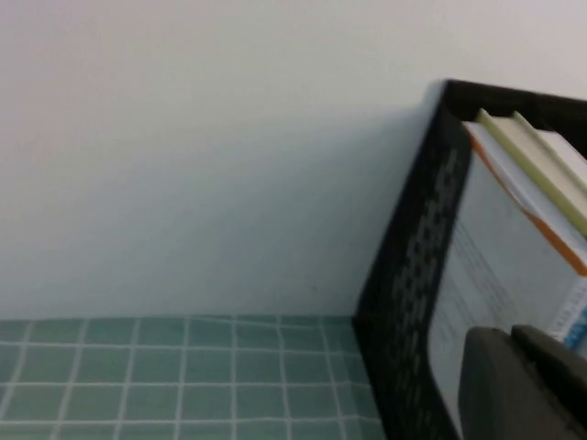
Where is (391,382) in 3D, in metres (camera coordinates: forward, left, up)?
(0.516, -0.087, -0.145)

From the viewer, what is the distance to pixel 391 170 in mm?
508

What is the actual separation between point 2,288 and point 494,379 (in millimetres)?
545

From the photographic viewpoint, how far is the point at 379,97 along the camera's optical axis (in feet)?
1.497

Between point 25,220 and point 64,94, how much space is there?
13.3cm

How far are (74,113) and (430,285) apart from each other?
1.011ft

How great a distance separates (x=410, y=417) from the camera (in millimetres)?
470

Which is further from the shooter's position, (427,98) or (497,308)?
(427,98)

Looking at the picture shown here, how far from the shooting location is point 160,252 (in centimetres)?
53.7

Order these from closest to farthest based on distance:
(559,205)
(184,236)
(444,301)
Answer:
1. (559,205)
2. (444,301)
3. (184,236)

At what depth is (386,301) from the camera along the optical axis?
542 mm

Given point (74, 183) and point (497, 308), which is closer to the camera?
point (497, 308)

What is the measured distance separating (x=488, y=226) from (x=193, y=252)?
28.6 cm

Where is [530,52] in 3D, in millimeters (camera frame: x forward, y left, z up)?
(447, -186, 138)

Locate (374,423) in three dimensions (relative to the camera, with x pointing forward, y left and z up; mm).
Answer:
(522, -73, -184)

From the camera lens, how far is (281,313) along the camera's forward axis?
2.042 feet

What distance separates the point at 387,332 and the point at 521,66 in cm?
26.1

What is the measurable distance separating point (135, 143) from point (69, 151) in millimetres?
52

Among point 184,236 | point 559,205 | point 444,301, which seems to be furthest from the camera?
point 184,236

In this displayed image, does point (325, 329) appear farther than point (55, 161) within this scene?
Yes

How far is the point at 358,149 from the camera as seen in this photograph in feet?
1.602

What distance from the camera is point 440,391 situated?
1.383 feet

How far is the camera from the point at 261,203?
0.515 metres
